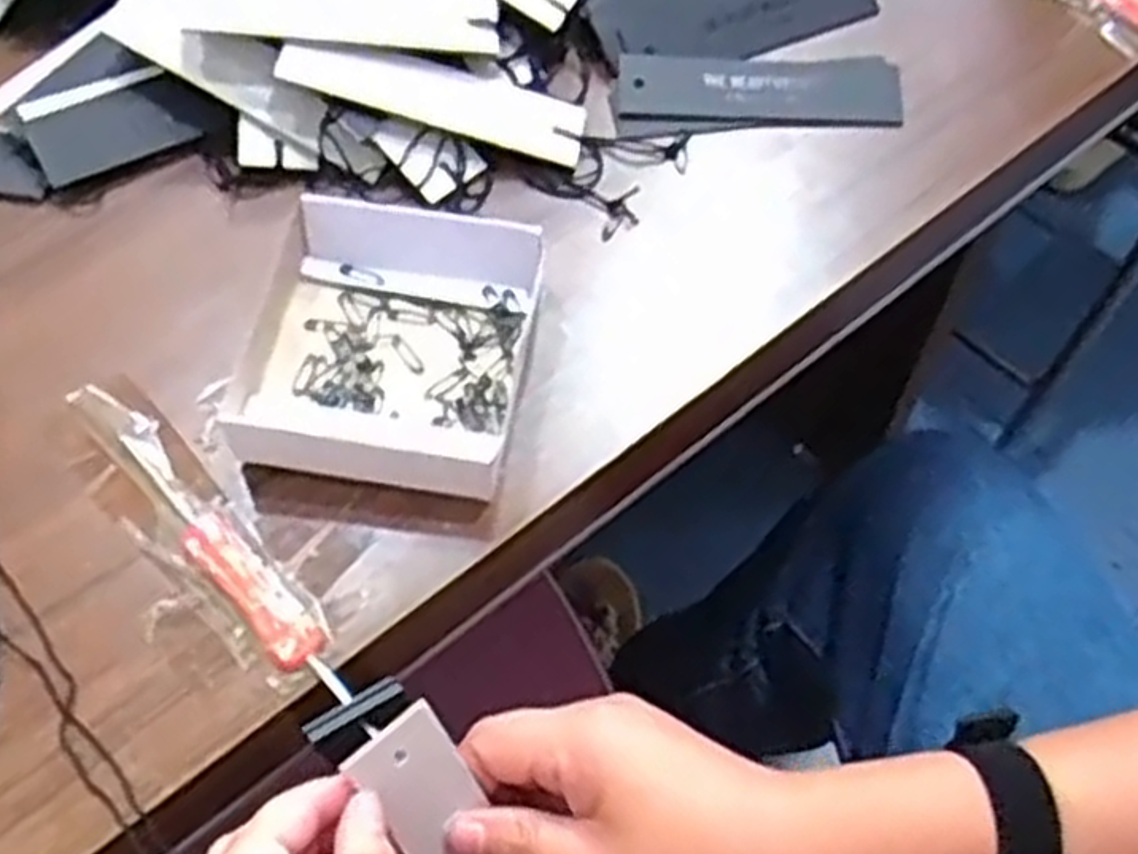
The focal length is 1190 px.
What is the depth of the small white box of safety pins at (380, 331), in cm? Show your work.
Opposite edges: (253, 331), (524, 375)
Physical size: about 10.3 cm
Apparent size = sqrt((524 - 253)^2 + (375 - 331)^2) = 275 px
Depth = focal length * physical size / apparent size = 1190 * 10.3 / 275 = 44.6 cm
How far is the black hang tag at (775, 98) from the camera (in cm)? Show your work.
Opposite edges: (612, 95), (902, 95)
Physical size: about 12.9 cm
Apparent size = 902 - 612 = 290 px
Depth = focal length * physical size / apparent size = 1190 * 12.9 / 290 = 52.9 cm
